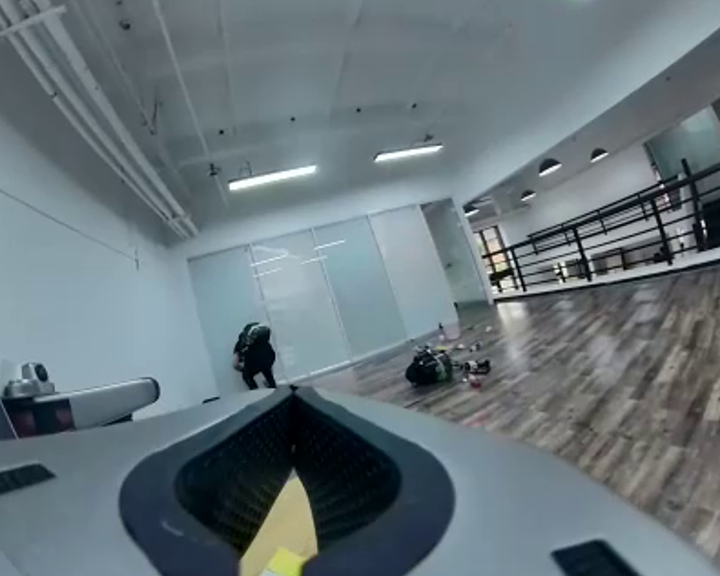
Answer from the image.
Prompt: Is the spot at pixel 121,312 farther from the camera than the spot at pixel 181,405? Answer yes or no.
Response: no

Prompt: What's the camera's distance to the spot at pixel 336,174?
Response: 4.77 metres

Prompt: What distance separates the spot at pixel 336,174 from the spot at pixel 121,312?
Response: 4.08 metres

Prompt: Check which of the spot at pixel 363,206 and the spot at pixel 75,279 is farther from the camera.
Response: the spot at pixel 363,206

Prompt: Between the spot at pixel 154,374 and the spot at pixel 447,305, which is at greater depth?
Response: the spot at pixel 447,305

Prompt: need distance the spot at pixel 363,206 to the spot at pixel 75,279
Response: 4.38 metres

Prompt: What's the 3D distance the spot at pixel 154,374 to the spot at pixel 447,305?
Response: 4.74 metres

